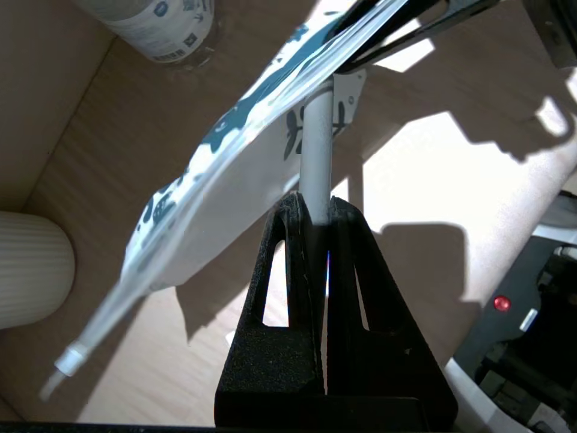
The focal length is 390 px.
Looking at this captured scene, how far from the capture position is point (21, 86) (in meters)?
0.289

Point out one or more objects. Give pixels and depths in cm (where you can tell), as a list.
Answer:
- toothbrush (317, 145): 12.7 cm
- bag (232, 133)

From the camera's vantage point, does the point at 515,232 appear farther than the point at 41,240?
No

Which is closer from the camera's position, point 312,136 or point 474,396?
point 312,136

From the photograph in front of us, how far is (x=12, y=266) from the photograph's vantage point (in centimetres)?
26.9

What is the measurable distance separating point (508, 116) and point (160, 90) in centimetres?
25.8

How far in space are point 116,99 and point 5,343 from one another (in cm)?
23.7

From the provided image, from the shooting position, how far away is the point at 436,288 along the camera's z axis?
0.256 meters

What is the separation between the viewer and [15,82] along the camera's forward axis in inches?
11.15

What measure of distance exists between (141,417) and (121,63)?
0.290m

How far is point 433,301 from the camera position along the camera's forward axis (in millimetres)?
256

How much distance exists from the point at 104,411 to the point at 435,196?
301 millimetres

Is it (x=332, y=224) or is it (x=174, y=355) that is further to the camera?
(x=174, y=355)

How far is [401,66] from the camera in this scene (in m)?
0.273

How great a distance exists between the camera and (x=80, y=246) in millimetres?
327

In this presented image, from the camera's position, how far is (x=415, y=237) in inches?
10.29

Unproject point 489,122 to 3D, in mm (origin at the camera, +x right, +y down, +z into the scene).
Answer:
(129, -60, 256)

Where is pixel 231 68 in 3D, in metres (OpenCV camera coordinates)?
(-0.045, -0.115, 0.306)
